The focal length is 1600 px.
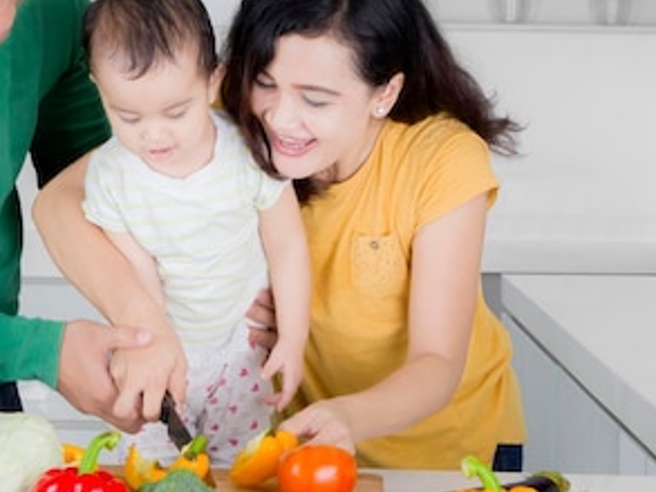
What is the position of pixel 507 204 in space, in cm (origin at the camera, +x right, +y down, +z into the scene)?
(57, -13, 520)

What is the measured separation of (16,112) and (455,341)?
2.10 ft

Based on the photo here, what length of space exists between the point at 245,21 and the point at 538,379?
1.85 metres

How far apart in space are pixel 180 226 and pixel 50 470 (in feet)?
2.23

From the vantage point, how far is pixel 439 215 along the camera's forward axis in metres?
2.03

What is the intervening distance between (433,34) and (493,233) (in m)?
3.14

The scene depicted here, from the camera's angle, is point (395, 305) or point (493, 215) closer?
point (395, 305)

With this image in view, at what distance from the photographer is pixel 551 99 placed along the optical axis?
5.19 m

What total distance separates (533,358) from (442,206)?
1774 mm

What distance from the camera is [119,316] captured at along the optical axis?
2.00 m

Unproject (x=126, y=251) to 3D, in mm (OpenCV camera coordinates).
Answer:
(-267, 8, 2112)

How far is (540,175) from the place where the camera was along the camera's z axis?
521 cm

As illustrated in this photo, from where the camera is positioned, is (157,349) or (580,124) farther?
(580,124)

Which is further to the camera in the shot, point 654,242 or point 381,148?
point 654,242

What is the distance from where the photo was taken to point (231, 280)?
214 centimetres

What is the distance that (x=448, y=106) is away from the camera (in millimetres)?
2163

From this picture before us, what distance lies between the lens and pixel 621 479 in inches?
72.0

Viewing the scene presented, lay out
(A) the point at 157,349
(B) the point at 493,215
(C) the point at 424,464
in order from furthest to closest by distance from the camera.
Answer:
(B) the point at 493,215, (C) the point at 424,464, (A) the point at 157,349

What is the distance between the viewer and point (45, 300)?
4532 mm

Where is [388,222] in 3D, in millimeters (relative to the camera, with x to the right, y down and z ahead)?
(78, -31, 2090)

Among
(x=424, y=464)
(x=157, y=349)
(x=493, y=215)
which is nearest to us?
(x=157, y=349)

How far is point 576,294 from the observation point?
150 inches

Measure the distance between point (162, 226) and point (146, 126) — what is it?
0.18 m
